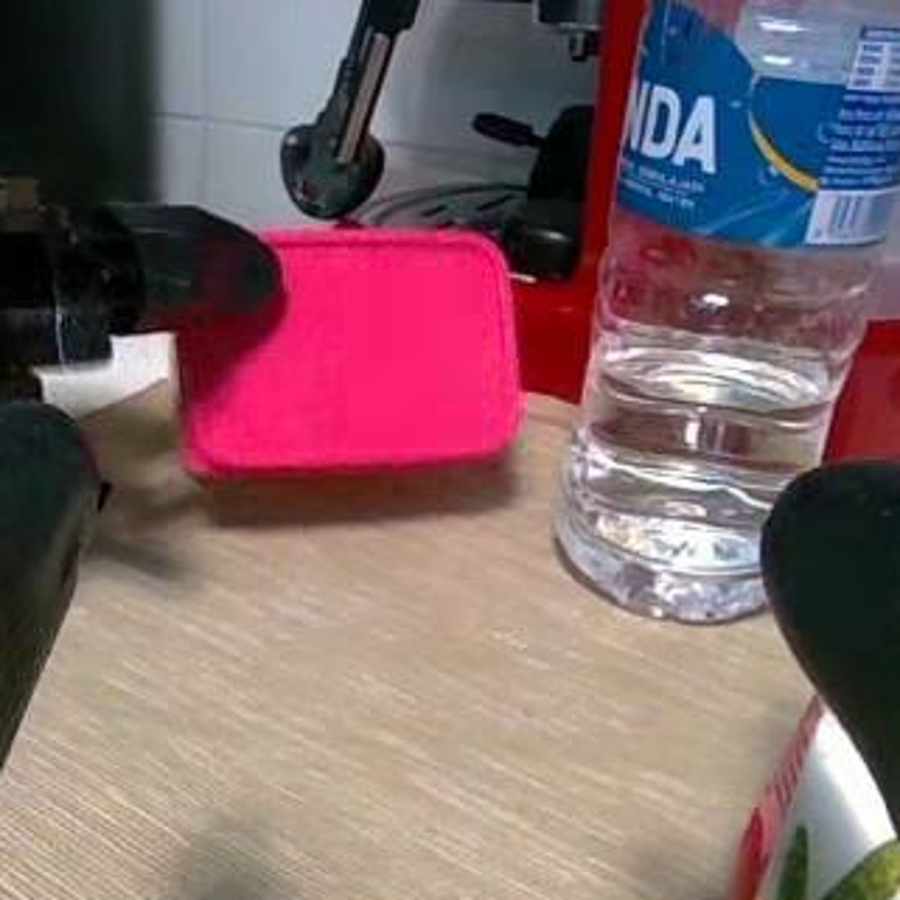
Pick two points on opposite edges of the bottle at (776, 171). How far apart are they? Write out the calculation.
Actual size ≈ 5.8 cm
Endpoints: (624, 145), (894, 192)
Size in the image = √((894 − 624)² + (192 − 145)²) = 274 px
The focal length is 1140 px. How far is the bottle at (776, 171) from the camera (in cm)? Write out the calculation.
Distance = focal length × actual size ÷ size in the image = 1140 × 5.8 ÷ 274 = 24.1 cm
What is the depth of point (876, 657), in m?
0.087
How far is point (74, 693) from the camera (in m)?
0.243
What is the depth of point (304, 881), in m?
0.197
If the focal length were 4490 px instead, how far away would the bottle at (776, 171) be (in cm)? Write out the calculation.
Distance = focal length × actual size ÷ size in the image = 4490 × 5.8 ÷ 274 = 95.0 cm
